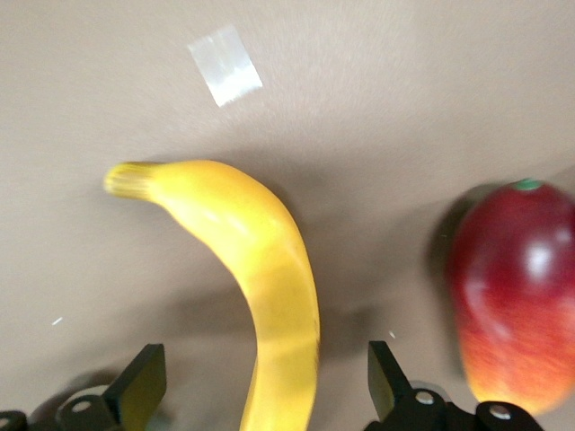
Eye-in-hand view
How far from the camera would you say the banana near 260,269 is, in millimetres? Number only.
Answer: 152
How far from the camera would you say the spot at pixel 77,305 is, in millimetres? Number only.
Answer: 188
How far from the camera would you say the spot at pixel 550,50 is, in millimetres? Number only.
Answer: 169
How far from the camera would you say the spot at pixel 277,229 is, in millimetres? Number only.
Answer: 154
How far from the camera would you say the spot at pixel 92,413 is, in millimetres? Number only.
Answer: 100
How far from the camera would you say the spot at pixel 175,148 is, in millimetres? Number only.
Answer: 171
